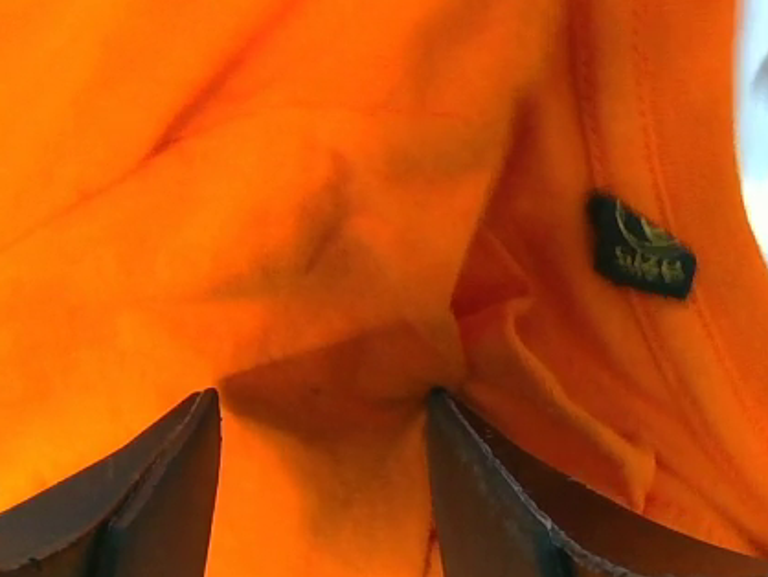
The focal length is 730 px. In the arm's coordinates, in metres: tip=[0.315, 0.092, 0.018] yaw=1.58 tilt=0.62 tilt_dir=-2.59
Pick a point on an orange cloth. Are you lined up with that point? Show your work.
Orange cloth: at (160, 136)
Where the gripper would land if lowered straight down: (322, 410)
Offset right in the picture ≈ -0.032 m
Offset up in the picture ≈ 0.054 m
Picture right, in the arm's axes = (cos(yaw), sin(yaw)) = (cos(1.58), sin(1.58)) = (-0.009, 1.000)
Picture up, in the arm's axes = (-sin(yaw), cos(yaw)) = (-1.000, -0.009)
Move = offset right × picture right + offset up × picture up = -0.032 × (-0.009, 1.000) + 0.054 × (-1.000, -0.009) = (-0.054, -0.032) m
New position = tip + move = (0.315, 0.092) + (-0.054, -0.032) = (0.261, 0.060) m
Distance to move = √((-0.054)² + (-0.032)²) = 0.063 m
Lined up (within 0.02 m)? 0.063 ≥ 0.02, so no
